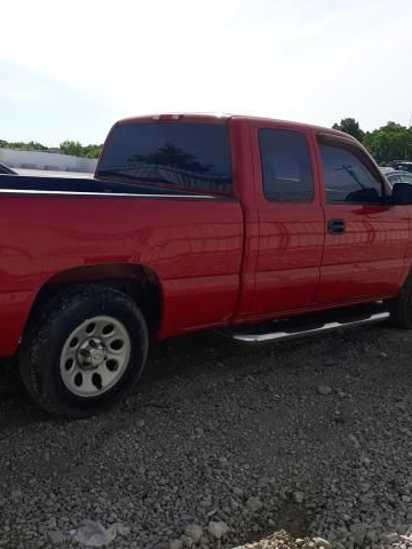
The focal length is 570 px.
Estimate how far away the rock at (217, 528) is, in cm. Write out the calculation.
Endpoints: (207, 529), (229, 529)
Physical span ≈ 10.1 cm
Span in the image = 229 - 207 = 22 px
Distance from the camera = focal length × physical span / span in the image = 570 × 10.1 / 22 = 261.7 cm
